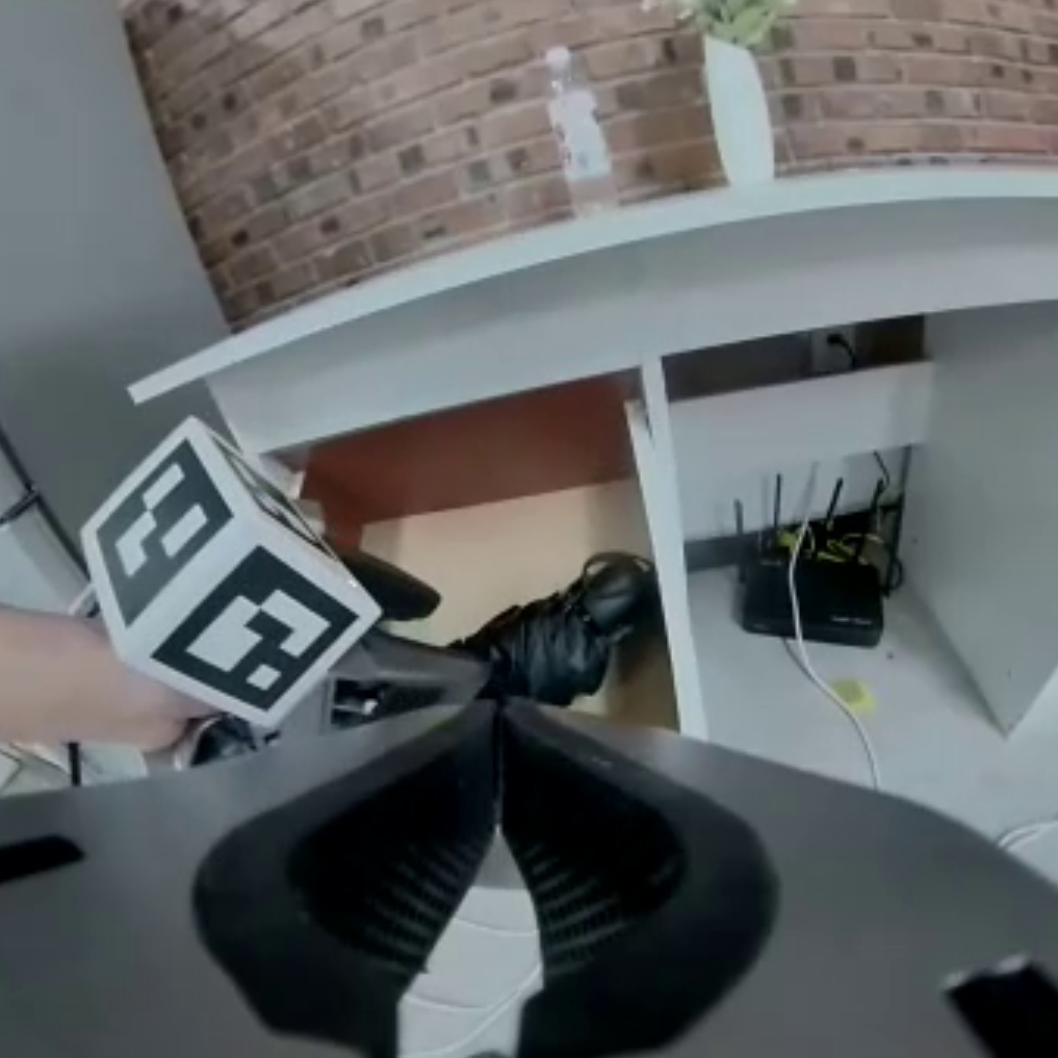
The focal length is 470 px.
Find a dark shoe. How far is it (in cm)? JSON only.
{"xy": [547, 653], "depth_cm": 27.5}
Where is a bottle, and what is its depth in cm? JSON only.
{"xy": [575, 110], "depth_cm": 50.5}
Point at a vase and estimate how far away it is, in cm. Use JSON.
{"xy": [741, 113], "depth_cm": 47.2}
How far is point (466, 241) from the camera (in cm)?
73.2
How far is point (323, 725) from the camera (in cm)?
17.5
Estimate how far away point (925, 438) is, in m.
0.641
